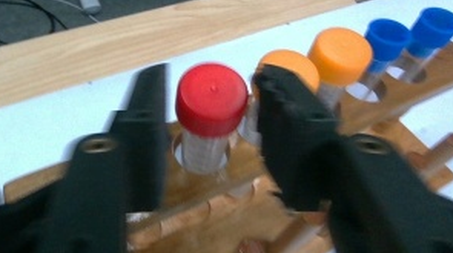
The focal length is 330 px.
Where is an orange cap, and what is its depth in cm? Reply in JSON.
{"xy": [340, 54], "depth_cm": 11.8}
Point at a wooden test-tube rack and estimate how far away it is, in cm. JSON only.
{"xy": [215, 226], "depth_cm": 18.2}
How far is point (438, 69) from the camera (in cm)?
17.3
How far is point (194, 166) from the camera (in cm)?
10.8
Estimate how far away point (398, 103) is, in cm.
15.7
